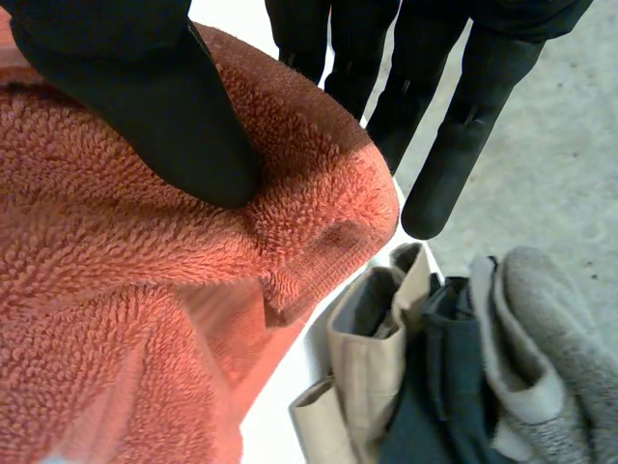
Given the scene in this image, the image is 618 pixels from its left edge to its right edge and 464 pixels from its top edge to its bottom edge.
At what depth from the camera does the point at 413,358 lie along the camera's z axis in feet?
0.791

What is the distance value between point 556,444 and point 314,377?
0.463ft

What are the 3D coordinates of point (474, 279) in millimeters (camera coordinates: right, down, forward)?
(132, 40, 296)

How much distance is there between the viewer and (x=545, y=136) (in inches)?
21.48

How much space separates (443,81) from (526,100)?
0.391 feet

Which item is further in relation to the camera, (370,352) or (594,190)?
(594,190)

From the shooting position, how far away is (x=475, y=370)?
0.200 metres

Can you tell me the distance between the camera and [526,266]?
11.65 inches

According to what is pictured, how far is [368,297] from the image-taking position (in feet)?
1.151

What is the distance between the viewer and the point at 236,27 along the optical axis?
1.192ft

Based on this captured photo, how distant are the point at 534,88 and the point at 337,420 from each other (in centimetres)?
53.2

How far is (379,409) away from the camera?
0.749 feet

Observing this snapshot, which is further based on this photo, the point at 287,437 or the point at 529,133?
the point at 529,133

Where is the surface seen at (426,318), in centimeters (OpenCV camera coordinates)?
(7.2, 5.3, 22.5)

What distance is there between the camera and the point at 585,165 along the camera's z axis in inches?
21.12

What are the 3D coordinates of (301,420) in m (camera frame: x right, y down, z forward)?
(-0.002, 0.114, 0.225)

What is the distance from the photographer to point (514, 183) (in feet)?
1.904

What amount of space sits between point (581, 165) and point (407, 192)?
0.250 metres

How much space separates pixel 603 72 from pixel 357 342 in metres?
0.527

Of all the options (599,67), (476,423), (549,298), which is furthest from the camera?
(599,67)

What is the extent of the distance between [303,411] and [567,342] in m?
0.153

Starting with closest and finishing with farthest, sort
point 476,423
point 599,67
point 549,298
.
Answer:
point 476,423 < point 549,298 < point 599,67

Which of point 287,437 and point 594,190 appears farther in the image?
point 594,190
